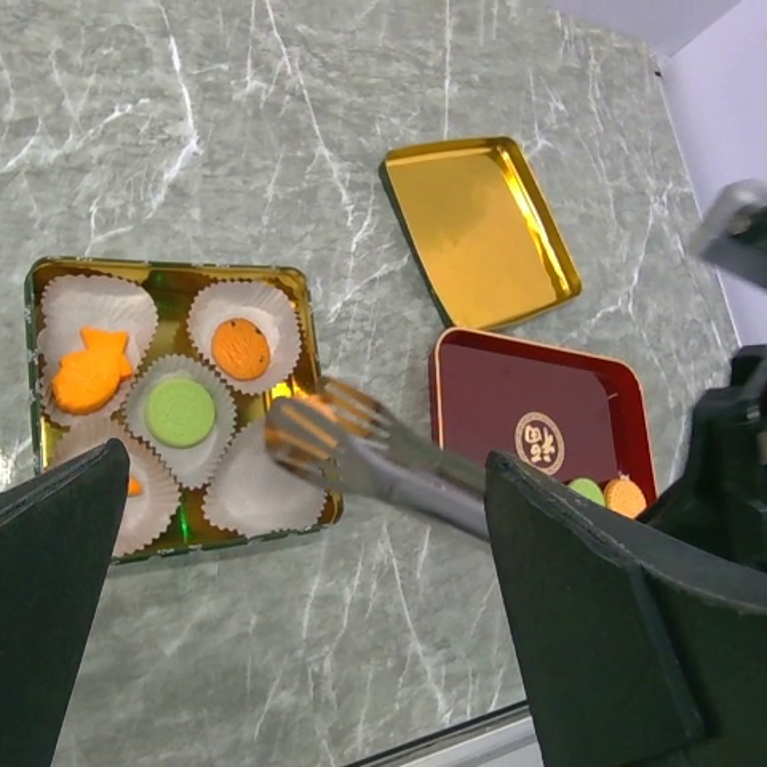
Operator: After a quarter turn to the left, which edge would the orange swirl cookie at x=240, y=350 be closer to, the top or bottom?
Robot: bottom
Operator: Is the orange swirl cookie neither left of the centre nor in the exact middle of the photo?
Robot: no
